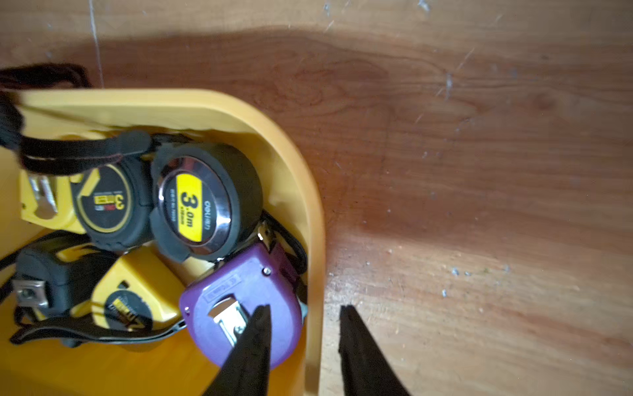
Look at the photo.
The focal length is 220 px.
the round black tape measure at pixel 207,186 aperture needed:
5.6 centimetres
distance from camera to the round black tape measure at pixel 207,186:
10.8 centimetres
